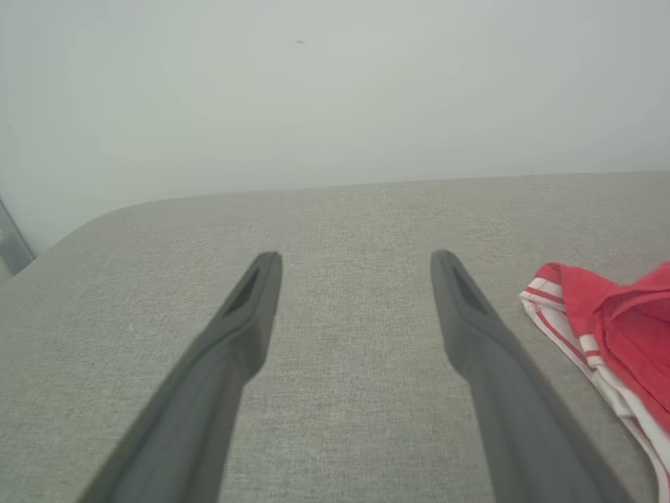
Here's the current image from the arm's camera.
Q: Estimate how far from the lens point <456, 29> is. In m, please. Format: JSON
A: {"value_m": 0.514}
Q: From where the camera stands, is point <521, 3> or point <285, 352> closer? Format: JSON
A: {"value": "point <285, 352>"}
Q: How far is point <521, 3> away from point <662, 163> in m? Format: JSON
A: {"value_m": 0.380}
Q: Work out how much farther point <662, 163> lies from the camera than point <359, 483> does. In m, please. Format: JSON
A: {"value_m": 0.396}
Q: What's the distance to point <478, 38> from the camera position in m? Format: JSON
A: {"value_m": 0.517}
Q: Please report the distance between the lens and point <603, 162>. In m, please. Format: JSON
A: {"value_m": 0.597}
